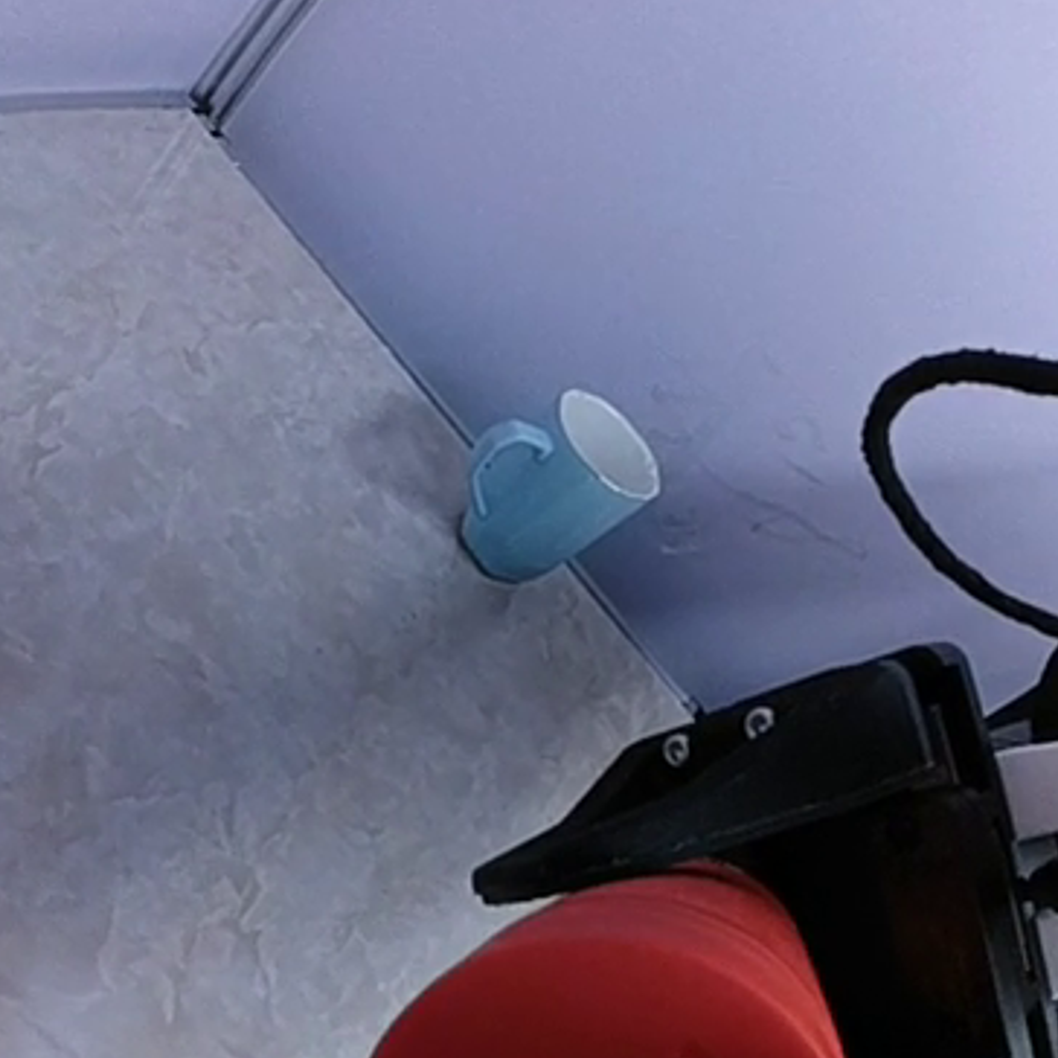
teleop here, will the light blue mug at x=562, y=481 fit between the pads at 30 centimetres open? Yes.
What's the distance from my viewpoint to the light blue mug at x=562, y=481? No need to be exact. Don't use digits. Fifty-eight centimetres.
